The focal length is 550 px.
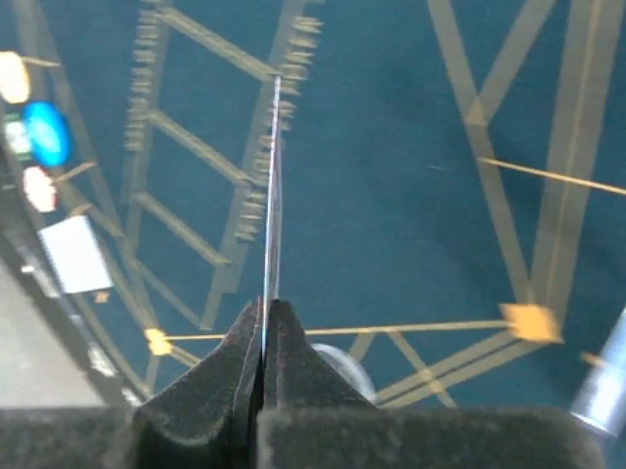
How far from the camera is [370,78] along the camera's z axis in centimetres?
24.4

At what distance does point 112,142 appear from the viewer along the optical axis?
1.259 feet

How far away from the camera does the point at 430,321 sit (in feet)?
0.865

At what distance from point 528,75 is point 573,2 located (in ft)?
0.089

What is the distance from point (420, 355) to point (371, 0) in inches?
6.51

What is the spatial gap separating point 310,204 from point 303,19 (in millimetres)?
90

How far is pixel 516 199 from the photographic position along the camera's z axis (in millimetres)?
220

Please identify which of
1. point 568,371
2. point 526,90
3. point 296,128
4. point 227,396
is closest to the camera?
point 227,396

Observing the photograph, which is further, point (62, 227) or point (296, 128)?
point (62, 227)

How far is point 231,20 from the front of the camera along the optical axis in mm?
282

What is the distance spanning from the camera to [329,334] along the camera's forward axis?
0.308 meters

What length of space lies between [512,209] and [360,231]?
3.00 inches

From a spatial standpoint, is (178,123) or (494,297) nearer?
(494,297)

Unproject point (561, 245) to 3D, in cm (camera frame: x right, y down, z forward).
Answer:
(9.6, 0.4, 21.5)

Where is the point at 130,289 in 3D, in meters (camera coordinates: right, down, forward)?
(-0.144, 0.043, 0.430)

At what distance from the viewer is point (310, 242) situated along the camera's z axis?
0.296 meters

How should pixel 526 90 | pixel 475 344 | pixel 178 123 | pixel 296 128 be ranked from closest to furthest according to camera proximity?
pixel 526 90 → pixel 475 344 → pixel 296 128 → pixel 178 123

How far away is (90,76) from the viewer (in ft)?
1.228

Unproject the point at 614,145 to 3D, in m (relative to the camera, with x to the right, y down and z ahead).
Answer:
(0.104, -0.031, 0.193)

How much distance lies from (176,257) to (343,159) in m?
0.163

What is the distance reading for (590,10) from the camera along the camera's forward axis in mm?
185

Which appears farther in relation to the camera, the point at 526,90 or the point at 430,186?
the point at 430,186
